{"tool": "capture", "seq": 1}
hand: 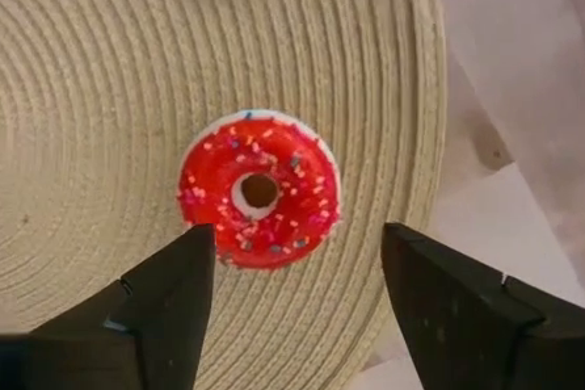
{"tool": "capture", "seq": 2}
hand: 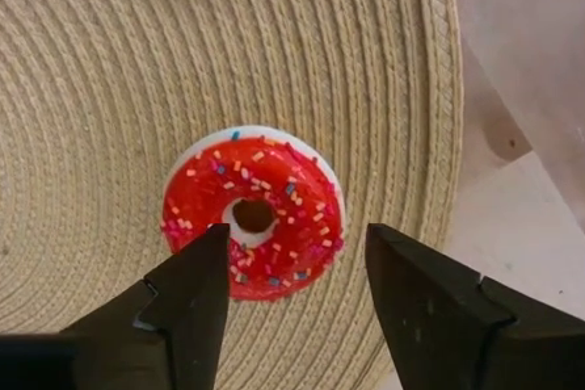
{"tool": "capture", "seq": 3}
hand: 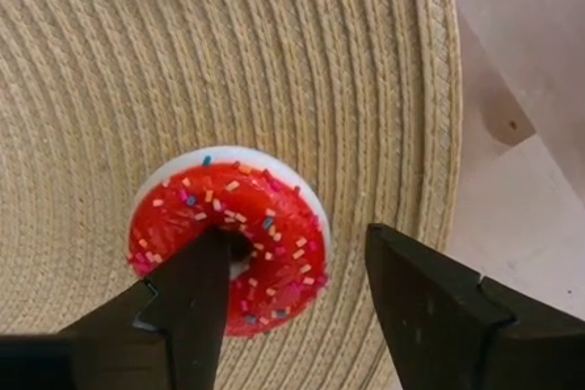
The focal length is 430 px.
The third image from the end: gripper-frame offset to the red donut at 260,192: Left by 1.2 centimeters, up by 0.5 centimeters and forward by 2.3 centimeters.
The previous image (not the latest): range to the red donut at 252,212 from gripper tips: 1.7 centimeters.
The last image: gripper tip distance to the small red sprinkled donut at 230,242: 2.2 centimeters.
